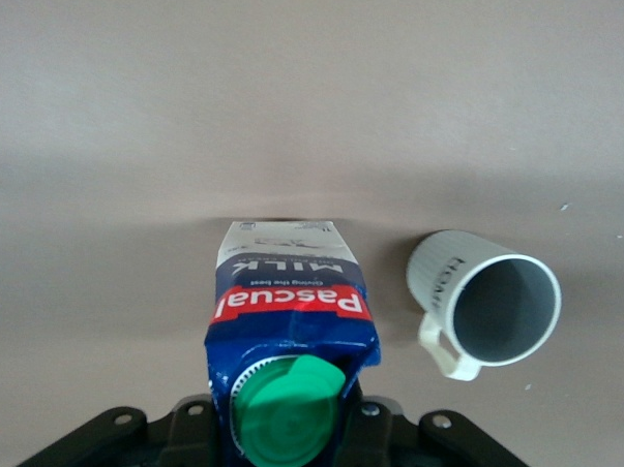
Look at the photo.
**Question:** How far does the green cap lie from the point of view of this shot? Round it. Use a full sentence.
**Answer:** The z-distance from the camera to the green cap is 11 centimetres.

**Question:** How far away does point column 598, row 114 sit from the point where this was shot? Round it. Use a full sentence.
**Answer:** Along the camera's viewing axis, point column 598, row 114 is 35 centimetres out.

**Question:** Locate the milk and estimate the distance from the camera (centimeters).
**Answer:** column 287, row 320, 12 centimetres

